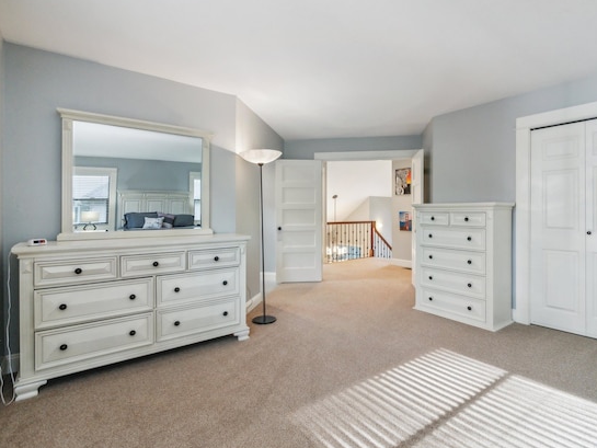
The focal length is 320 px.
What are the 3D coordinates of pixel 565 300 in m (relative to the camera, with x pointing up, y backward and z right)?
(-0.72, -2.91, 2.51)

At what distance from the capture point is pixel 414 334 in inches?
115

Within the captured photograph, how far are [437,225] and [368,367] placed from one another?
5.98ft

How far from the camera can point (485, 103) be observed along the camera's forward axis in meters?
3.39

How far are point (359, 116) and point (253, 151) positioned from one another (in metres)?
1.59

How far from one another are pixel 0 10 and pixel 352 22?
212 cm

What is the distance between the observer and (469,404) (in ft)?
6.08

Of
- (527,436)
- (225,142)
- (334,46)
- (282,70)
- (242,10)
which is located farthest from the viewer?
(225,142)

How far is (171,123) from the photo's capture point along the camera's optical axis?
9.85ft

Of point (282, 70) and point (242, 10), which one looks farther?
point (282, 70)

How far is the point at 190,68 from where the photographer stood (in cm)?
271

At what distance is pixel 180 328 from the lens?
257 centimetres

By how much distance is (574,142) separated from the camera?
2.79 metres

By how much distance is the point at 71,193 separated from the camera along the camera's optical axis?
254 cm

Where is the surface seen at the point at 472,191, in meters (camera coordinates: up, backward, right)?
(0.38, -3.59, 2.02)

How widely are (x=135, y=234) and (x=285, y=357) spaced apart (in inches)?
63.6

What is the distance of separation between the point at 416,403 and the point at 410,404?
45mm

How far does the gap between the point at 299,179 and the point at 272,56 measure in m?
2.58

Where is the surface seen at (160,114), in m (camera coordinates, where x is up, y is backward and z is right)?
(1.00, -2.94, -1.24)

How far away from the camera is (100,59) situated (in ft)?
8.46

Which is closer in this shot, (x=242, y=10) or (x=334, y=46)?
(x=242, y=10)

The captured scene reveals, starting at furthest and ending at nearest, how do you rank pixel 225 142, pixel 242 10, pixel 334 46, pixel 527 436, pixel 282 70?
1. pixel 225 142
2. pixel 282 70
3. pixel 334 46
4. pixel 242 10
5. pixel 527 436

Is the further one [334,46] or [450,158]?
[450,158]
